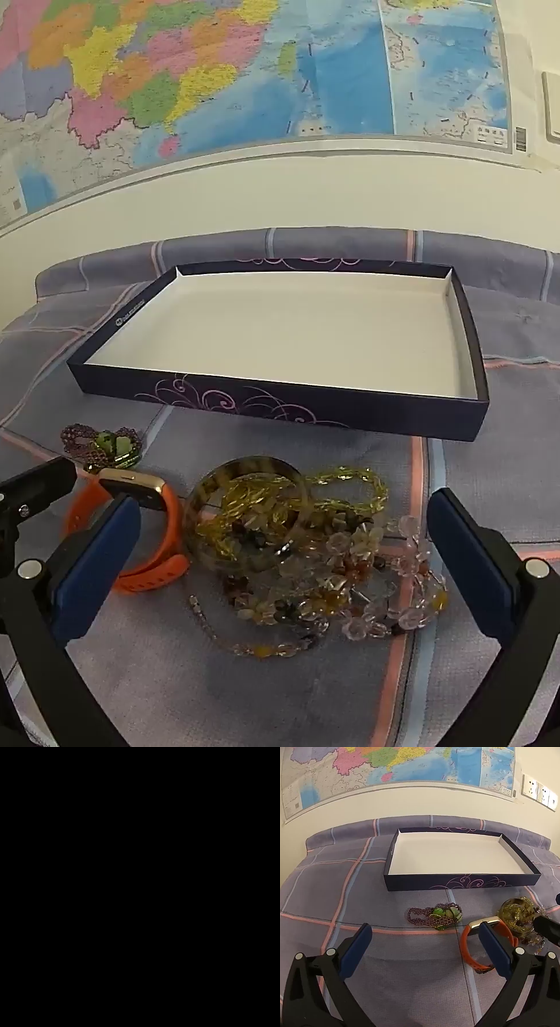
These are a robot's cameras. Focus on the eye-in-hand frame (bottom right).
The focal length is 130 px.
[INFO] distant one of the point at column 509, row 912, the vacant box at column 520, row 881: the vacant box at column 520, row 881
[INFO] estimated depth of the point at column 445, row 902: 7.2 inches
[INFO] the point at column 481, row 976 depth: 4.2 inches
[INFO] farther-by the point at column 505, row 887 vs the point at column 402, row 973: 3.4 inches
